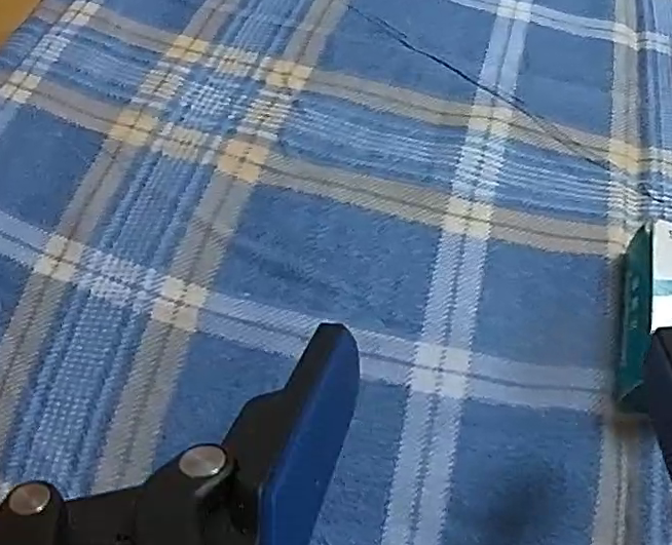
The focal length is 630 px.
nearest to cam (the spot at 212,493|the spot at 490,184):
The spot at 212,493
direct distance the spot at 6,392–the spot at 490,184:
5.8 inches
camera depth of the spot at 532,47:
8.4 inches
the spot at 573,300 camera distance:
6.4 inches
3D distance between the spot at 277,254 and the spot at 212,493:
3.7 inches
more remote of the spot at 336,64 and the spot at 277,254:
The spot at 336,64
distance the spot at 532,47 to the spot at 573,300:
4.1 inches
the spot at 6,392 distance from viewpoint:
5.7 inches
